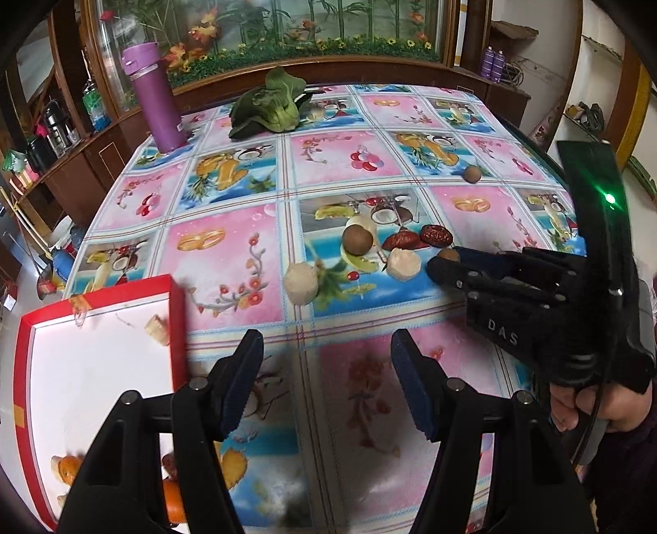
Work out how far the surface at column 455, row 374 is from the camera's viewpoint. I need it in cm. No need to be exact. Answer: 15 cm.
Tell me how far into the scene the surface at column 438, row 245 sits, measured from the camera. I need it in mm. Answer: 207 mm.
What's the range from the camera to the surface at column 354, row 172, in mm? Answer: 275 mm.
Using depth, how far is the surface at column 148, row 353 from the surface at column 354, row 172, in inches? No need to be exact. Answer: 11 in.
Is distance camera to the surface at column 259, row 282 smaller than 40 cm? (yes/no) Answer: Yes.
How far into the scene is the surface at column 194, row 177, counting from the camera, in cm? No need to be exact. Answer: 29 cm.
